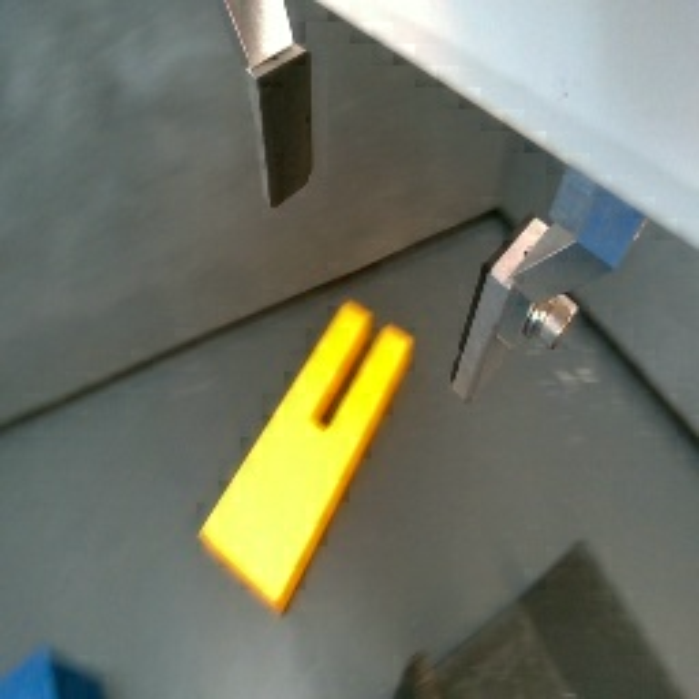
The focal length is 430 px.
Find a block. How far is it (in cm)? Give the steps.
Position in the image: (271, 520)
Endpoints: (266, 432), (351, 476)
Apparent size = √((351 - 266)² + (476 - 432)²) = 96 px
Actual size ≈ 5.4 cm
Distance = focal length × actual size / apparent size = 430 × 5.4 / 96 = 24.2 cm
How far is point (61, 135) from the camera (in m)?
0.270
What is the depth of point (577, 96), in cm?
6.2
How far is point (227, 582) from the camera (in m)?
0.233
